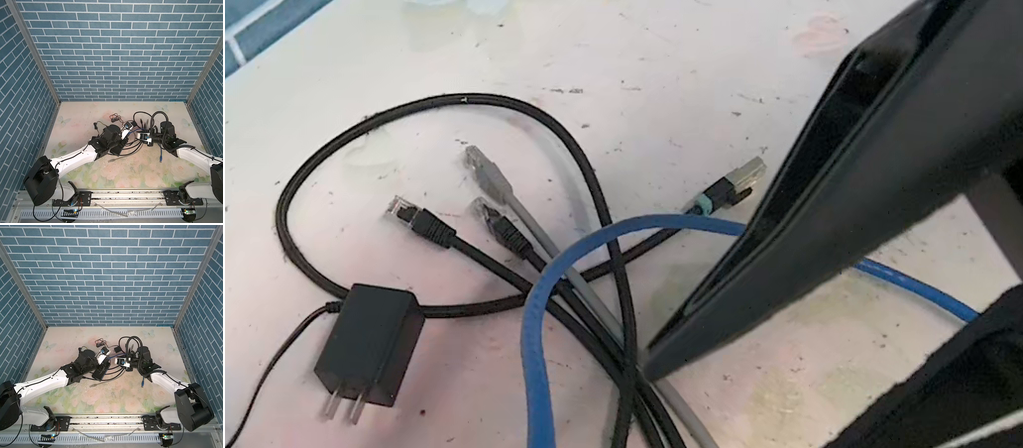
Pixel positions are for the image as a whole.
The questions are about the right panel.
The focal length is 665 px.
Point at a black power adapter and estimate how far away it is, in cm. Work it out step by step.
Position in the image: (368, 344)
Endpoints: (326, 339), (405, 368)
Span in pixels = sqrt((405 - 326)**2 + (368 - 339)**2) = 84 px
Physical span ~ 4.0 cm
Depth = focal length * physical span / span in pixels = 665 * 4.0 / 84 = 31.7 cm
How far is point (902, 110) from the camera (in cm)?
9.3
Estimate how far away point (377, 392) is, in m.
0.317
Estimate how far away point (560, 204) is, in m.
0.384
